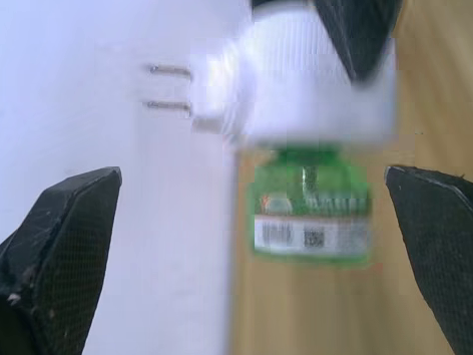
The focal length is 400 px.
<question>distance camera the heater
Answer in centimetres.</question>
<answer>about 10.5 cm</answer>
<question>distance camera the green bottle
Answer in centimetres.</question>
<answer>about 10.8 cm</answer>
<question>Give your best guess for how wide the green bottle is. Answer in centimetres.</question>
<answer>about 3.4 cm</answer>
